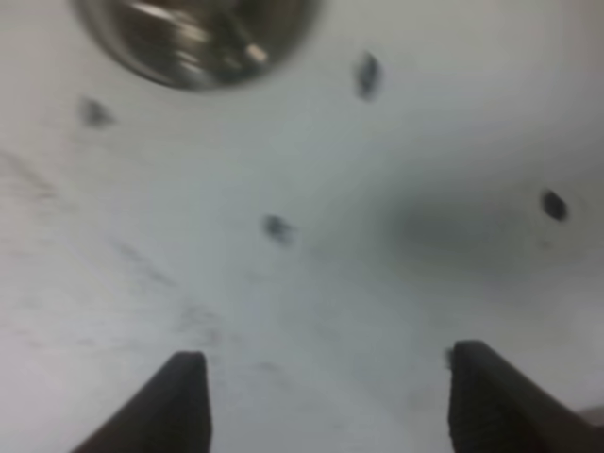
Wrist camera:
<question>Camera-to-point (290, 100) range?</question>
<answer>9 inches</answer>
<question>i need the depth for point (298, 206)</question>
<answer>9 inches</answer>
<question>the depth at point (224, 319)?</question>
<answer>9 inches</answer>
<question>What distance is point (481, 240) from the camera at?</question>
<answer>9 inches</answer>
<question>What's the camera depth reading for point (294, 91)?</question>
<answer>9 inches</answer>
<question>Give me the direct distance from point (481, 240) to point (224, 319).</question>
<answer>4 inches</answer>
